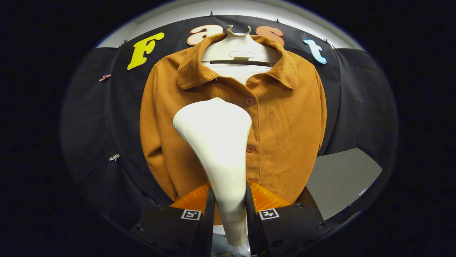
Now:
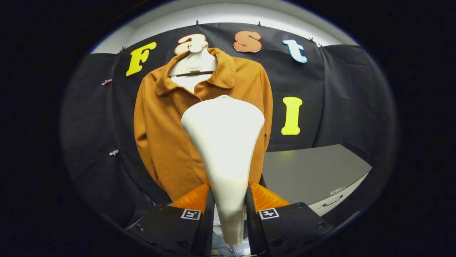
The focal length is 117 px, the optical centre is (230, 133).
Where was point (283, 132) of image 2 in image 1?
hidden
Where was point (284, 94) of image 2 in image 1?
hidden
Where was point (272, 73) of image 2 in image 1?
hidden
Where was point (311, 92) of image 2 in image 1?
[329, 94]
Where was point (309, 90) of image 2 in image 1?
[327, 91]
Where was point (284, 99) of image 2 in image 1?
hidden
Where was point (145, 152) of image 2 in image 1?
[163, 170]
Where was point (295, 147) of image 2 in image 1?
hidden
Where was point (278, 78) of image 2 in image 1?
hidden
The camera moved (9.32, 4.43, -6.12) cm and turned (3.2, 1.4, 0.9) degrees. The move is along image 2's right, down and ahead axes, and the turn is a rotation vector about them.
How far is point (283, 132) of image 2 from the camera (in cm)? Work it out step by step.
Same point in image 1: hidden, so can't triangulate
Depth by eye ≈ 70.3 cm
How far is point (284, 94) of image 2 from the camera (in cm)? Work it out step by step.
Same point in image 1: hidden, so can't triangulate
Depth by eye ≈ 62.1 cm
